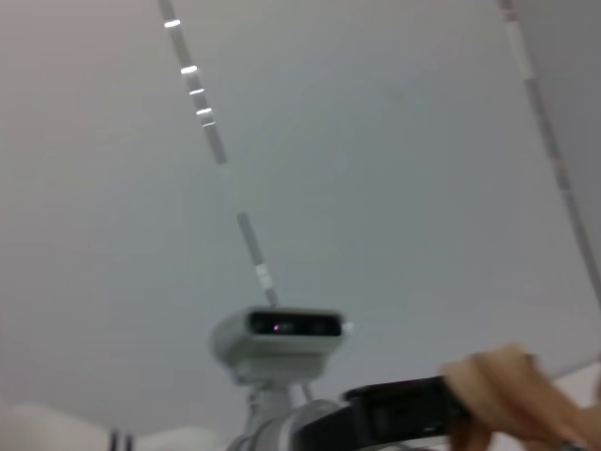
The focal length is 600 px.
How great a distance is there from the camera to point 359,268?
82.5 cm

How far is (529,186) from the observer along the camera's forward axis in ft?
2.785

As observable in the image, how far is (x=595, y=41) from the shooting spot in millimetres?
718

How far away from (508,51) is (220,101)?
1.319 ft

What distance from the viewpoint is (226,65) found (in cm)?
79.0

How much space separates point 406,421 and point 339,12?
64.4cm

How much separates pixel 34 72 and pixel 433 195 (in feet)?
1.776

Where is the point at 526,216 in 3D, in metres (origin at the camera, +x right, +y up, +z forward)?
(0.319, 0.013, 0.851)

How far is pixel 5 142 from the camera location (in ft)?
2.507

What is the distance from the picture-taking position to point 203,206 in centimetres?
79.5

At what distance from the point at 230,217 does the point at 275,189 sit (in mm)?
70

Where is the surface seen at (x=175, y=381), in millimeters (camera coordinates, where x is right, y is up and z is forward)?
(-165, -206, 800)

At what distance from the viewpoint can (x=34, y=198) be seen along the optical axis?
30.38 inches

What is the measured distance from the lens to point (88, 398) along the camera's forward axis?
787 mm

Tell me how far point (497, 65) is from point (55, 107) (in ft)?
1.925

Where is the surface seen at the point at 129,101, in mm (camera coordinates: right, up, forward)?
(-218, 159, 778)

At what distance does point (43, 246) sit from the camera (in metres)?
0.775

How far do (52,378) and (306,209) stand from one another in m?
0.393
